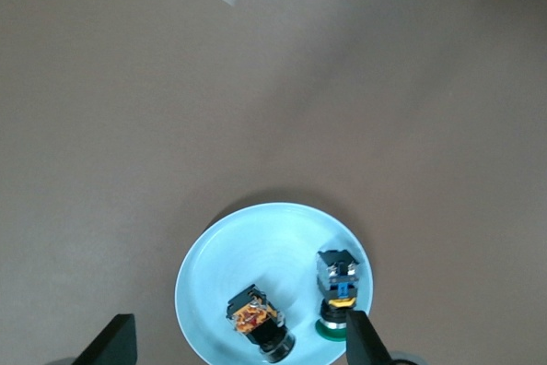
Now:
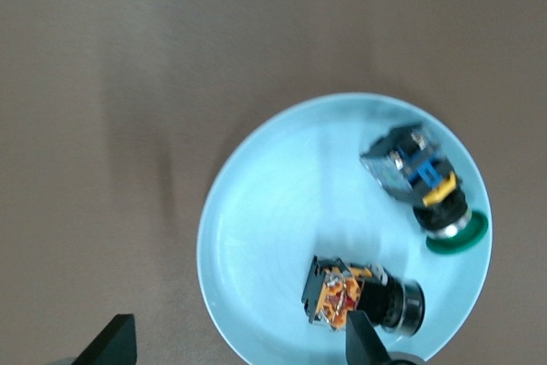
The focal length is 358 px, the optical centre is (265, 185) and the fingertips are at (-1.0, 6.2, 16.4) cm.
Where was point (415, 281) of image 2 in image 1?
[295, 337]
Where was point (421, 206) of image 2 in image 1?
[326, 302]
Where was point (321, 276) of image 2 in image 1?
[250, 298]
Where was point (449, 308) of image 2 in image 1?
[302, 364]
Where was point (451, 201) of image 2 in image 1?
[343, 311]
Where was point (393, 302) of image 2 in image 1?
[275, 339]
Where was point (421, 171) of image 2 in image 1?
[340, 285]
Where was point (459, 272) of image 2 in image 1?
[321, 349]
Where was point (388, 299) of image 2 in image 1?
[274, 335]
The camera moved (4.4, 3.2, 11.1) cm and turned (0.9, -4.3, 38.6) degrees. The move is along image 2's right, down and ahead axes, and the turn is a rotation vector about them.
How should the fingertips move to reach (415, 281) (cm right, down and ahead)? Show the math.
In image 1: (295, 337)
Lens distortion: small
With the camera's turn undone = (295, 337) rotated by (-0.9, 4.3, -38.6) degrees = (413, 284)
Disparity in y = 284 - 281 = 3 px, too small to triangulate
Depth ≈ 22.0 cm
Right of the camera = (x - centre x) * depth / focal length = (415 - 265) * 22.0 / 358 = 9.2 cm
Down from the camera = (y - centre y) * depth / focal length = (281 - 185) * 22.0 / 358 = 5.9 cm
Offset = (right, down, depth) - fingertips = (9.2, 5.9, 22.0) - (-1.0, 6.2, 16.4) = (10.2, -0.3, 5.6) cm
Would the fingertips close on that exact spot? no
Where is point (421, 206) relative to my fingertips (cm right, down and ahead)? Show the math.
In image 1: (326, 302)
Lens distortion: small
With the camera's turn undone = (326, 302) rotated by (-0.9, 4.3, -38.6) degrees = (416, 236)
Disparity in y = 236 - 206 = 30 px
Pixels from centre = 236 - 185 = 51 px
Depth = (focal length * move down - pixels from centre * move ahead) / disparity = (358 * 3.2 - 51 * 11.1) / 30 = (1145.6 - 566.1) / 30 = 579.5 / 30 = 19.3 cm
Right of the camera = (x - centre x) * depth / focal length = (421 - 265) * 19.3 / 358 = 8.4 cm
Down from the camera = (y - centre y) * depth / focal length = (206 - 185) * 19.3 / 358 = 1.1 cm
Offset = (right, down, depth) - fingertips = (8.4, 1.1, 19.3) - (-1.0, 6.2, 16.4) = (9.4, -5.1, 2.9) cm
Would the fingertips close on that exact spot? no
